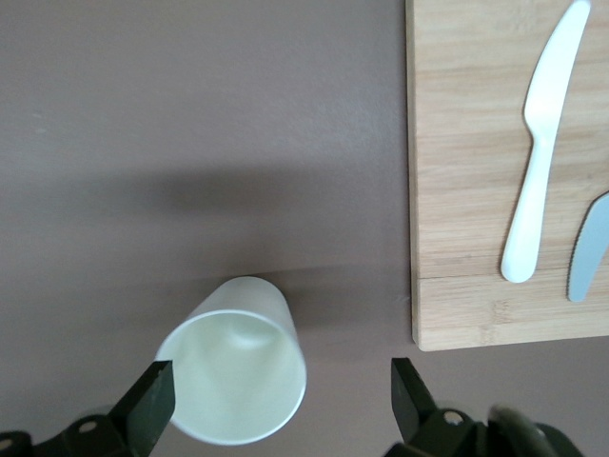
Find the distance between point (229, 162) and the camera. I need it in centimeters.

24.3 cm

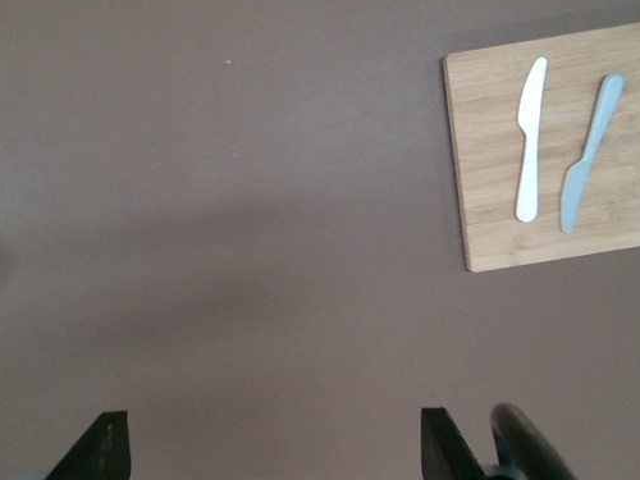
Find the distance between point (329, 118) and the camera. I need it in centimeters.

54.1 cm

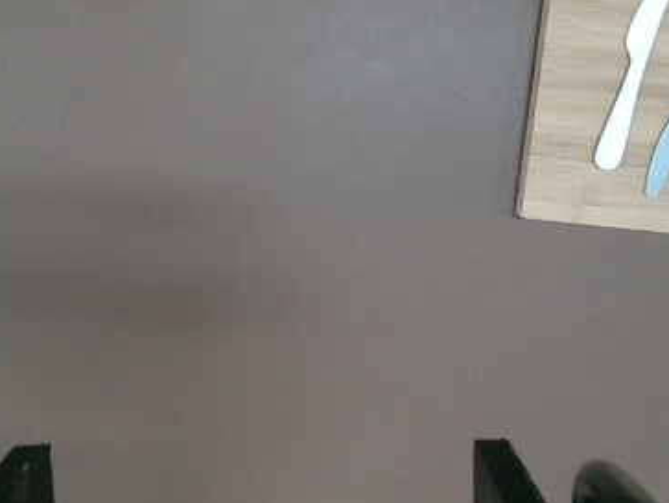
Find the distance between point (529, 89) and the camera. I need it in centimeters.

60.9 cm

